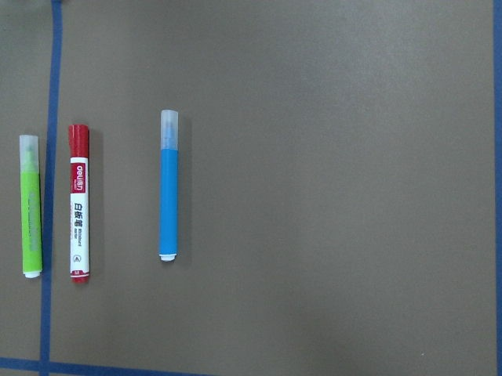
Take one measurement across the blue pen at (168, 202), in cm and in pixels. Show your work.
Actual size ≈ 13.4 cm
Endpoints: (168, 261), (169, 110)
Apparent size = √((169 - 168)² + (261 - 110)²) = 151 px
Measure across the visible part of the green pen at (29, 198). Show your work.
Actual size ≈ 13.3 cm
Endpoints: (28, 134), (32, 277)
Apparent size = √((32 - 28)² + (277 - 134)²) = 143 px
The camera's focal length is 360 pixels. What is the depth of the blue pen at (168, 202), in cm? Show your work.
Depth = focal length × actual size / apparent size = 360 × 13.4 / 151 = 31.9 cm
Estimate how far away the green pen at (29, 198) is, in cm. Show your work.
Depth = focal length × actual size / apparent size = 360 × 13.3 / 143 = 33.5 cm
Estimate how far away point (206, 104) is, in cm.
33.1
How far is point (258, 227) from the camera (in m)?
0.317
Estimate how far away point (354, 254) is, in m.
0.305
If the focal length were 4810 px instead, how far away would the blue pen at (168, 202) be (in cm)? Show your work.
Depth = focal length × actual size / apparent size = 4810 × 13.4 / 151 = 426.8 cm
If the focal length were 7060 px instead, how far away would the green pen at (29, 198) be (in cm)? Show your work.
Depth = focal length × actual size / apparent size = 7060 × 13.3 / 143 = 656.6 cm
